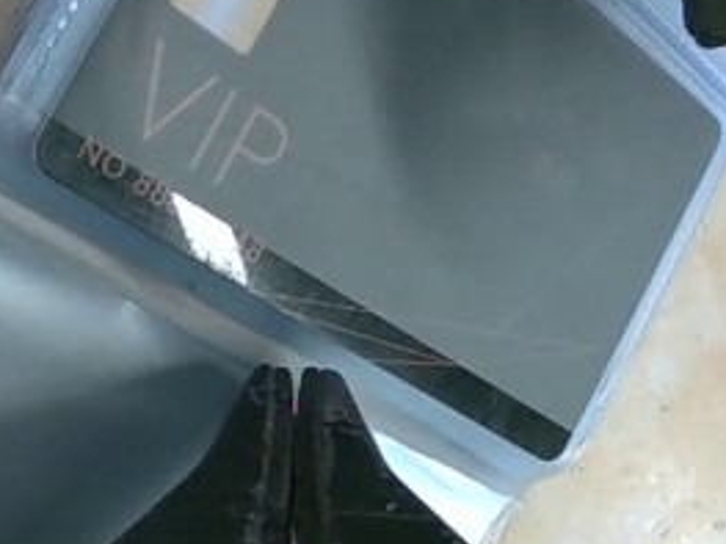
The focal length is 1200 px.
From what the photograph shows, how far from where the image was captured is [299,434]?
0.12 m

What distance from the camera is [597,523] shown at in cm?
19.3

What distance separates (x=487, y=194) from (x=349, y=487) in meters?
0.06

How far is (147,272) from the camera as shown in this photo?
0.443ft

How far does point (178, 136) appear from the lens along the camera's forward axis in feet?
0.42

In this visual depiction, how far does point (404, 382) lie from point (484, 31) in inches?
1.75

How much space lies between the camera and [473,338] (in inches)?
6.06

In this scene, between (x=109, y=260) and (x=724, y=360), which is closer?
(x=109, y=260)

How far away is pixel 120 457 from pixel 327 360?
28mm

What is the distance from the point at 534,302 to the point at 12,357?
2.65 inches

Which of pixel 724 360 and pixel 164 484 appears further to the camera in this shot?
pixel 724 360

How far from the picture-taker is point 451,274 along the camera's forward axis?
0.15 meters

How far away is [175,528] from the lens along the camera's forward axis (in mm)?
94

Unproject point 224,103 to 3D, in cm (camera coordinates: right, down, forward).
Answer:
(-1.5, -1.8, 13.0)

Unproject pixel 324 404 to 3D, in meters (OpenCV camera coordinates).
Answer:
(-0.004, 0.014, 0.130)

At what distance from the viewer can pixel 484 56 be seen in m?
0.15

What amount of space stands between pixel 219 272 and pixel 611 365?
0.06 m

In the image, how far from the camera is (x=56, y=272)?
0.433 ft

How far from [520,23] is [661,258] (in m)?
0.04

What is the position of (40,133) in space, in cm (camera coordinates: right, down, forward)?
(-3.3, -1.4, 12.0)
